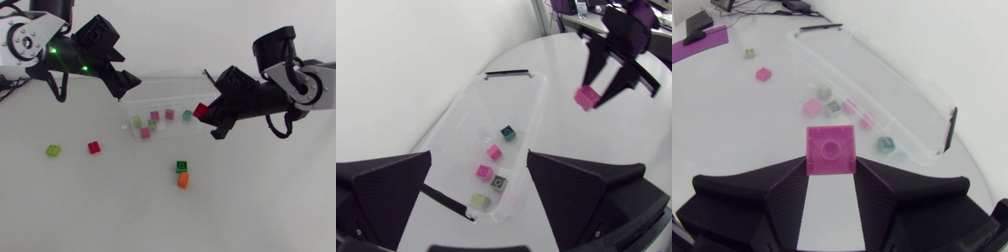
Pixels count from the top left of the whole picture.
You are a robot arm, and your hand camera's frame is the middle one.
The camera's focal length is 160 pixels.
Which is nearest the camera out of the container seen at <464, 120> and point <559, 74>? the container seen at <464, 120>
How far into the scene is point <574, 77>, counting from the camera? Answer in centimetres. roughly 53.0 cm
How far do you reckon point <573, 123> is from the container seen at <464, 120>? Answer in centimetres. roughly 29.2 cm
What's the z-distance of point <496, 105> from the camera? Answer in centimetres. roughly 41.2 cm
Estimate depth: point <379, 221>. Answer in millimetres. roughly 41 mm
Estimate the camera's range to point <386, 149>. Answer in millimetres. roughly 447 mm
